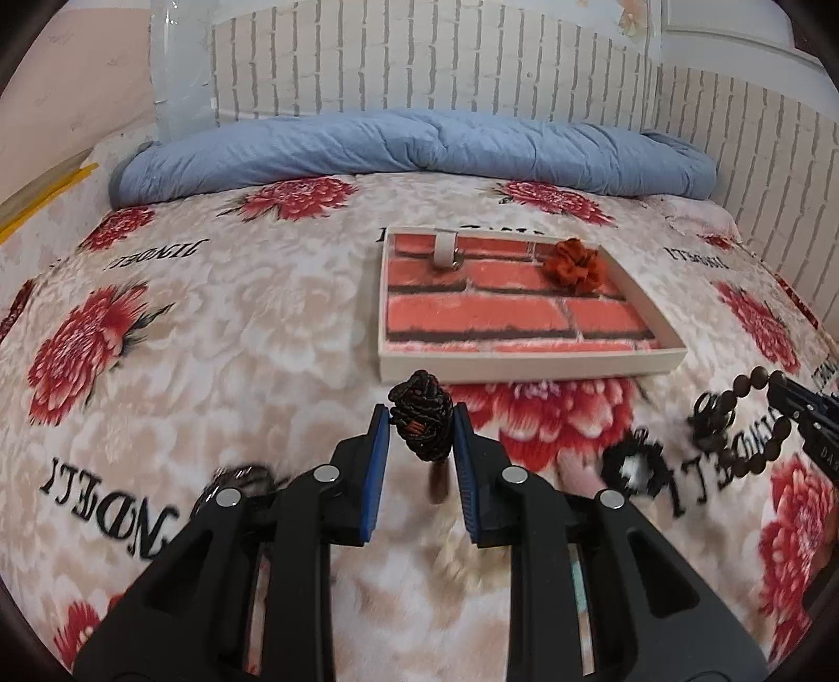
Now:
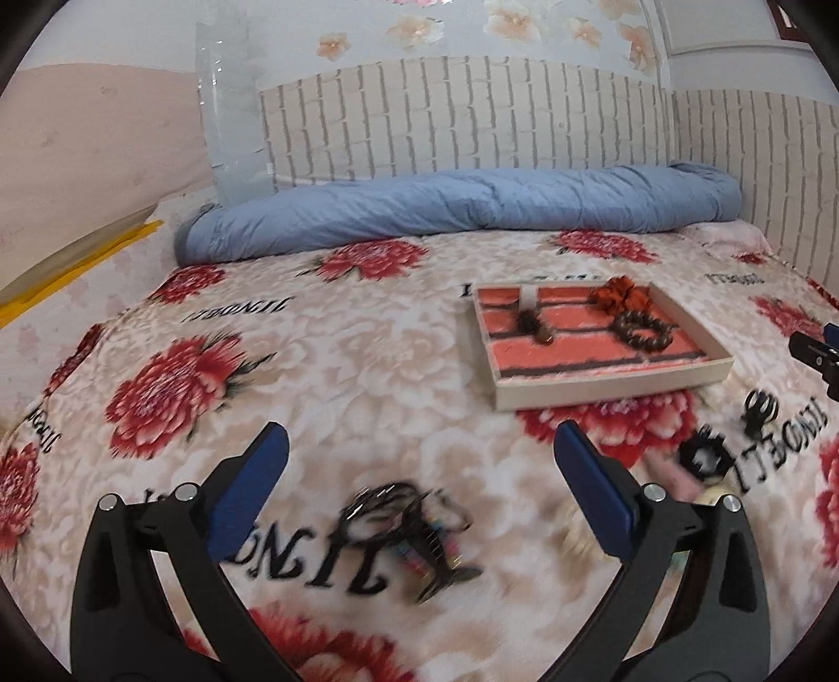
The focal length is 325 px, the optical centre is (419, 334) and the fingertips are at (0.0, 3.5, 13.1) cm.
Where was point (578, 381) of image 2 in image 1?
[484, 357]
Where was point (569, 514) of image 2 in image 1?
[447, 524]
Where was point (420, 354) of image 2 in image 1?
[313, 307]
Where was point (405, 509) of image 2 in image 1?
[255, 498]
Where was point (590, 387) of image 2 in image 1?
[499, 365]
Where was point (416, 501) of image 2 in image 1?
[269, 488]
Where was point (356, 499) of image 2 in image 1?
[214, 479]
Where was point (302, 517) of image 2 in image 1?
[170, 493]
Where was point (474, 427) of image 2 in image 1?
[353, 400]
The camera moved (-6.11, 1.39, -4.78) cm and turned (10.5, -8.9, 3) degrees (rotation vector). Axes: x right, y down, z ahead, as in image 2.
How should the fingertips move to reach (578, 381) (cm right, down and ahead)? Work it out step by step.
Same point in image 1: (484, 357)
Lens distortion: too large to triangulate
Depth by eye ≈ 27.6 cm
Right of the camera ≈ 14.8 cm
Down from the camera ≈ 4.4 cm
From the fingertips = (right, down, depth) - fingertips = (14.8, 4.4, 27.6) - (0.0, 3.5, 13.1) = (14.8, 0.9, 14.5) cm
Between the fingers? no
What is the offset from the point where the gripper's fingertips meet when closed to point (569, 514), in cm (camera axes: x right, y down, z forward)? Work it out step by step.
Same point in image 1: (447, 524)
Lens distortion: too large to triangulate
Depth by eye ≈ 20.1 cm
Right of the camera ≈ 11.5 cm
Down from the camera ≈ 13.8 cm
From the fingertips = (right, down, depth) - fingertips = (11.5, 13.8, 20.1) - (0.0, 3.5, 13.1) = (11.5, 10.3, 7.0) cm
Between the fingers? no
